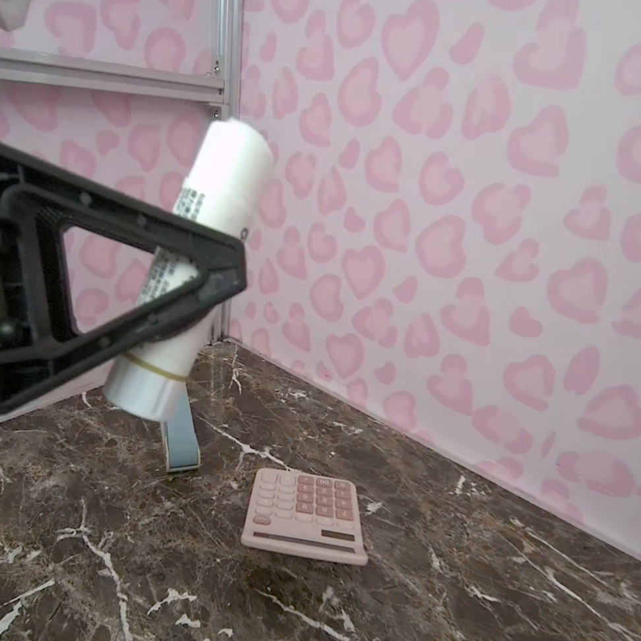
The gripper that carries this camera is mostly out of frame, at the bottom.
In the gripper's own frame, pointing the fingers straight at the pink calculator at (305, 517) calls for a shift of 51 millimetres to the right and 234 millimetres down.
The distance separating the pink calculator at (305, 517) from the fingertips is 378 millimetres.
